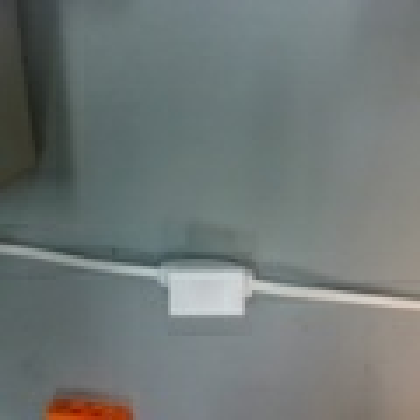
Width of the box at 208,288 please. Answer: ~0.033 m.
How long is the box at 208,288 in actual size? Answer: ~0.047 m.
